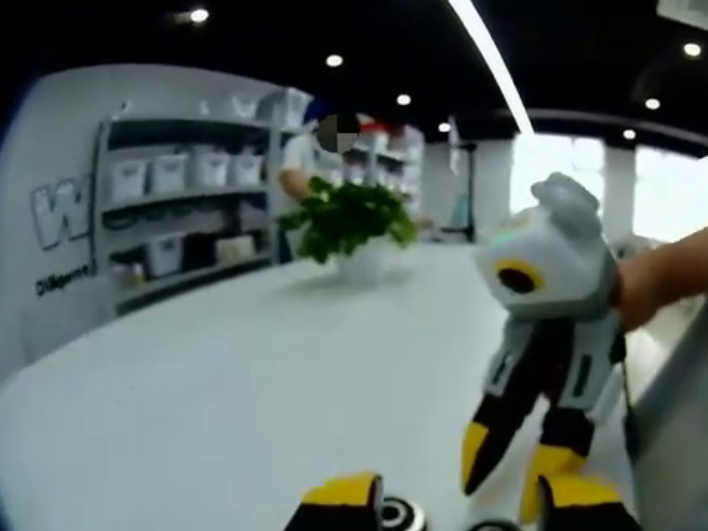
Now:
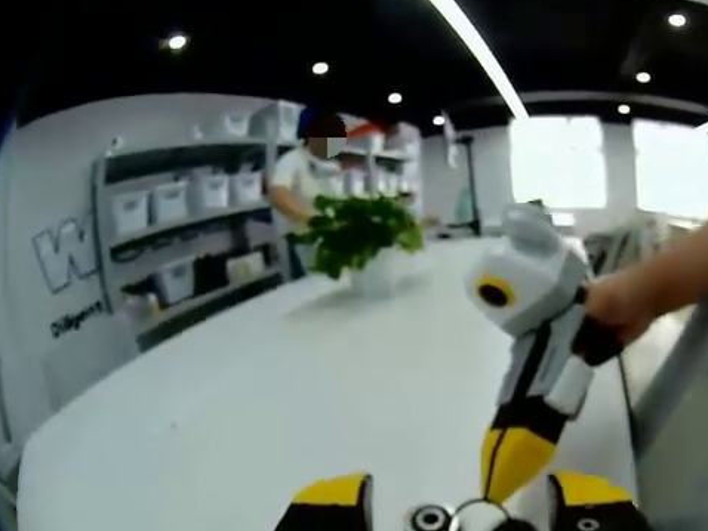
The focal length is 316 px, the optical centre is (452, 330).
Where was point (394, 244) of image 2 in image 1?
[386, 234]
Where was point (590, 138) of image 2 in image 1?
[592, 159]
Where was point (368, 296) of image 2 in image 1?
[355, 284]
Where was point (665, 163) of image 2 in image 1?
[664, 191]
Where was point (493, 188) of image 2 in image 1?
[491, 198]
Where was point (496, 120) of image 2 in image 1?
[502, 133]
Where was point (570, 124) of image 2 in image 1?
[575, 145]
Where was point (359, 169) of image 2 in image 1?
[360, 166]
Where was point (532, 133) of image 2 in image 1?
[536, 149]
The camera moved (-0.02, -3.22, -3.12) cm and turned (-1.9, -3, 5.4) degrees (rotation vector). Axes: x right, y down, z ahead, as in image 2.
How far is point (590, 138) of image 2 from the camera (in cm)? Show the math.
In image 1: (592, 159)
Lens distortion: too large to triangulate
Depth ≈ 405.7 cm
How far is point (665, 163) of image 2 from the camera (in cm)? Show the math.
In image 1: (664, 191)
Lens distortion: too large to triangulate
Depth ≈ 369.0 cm
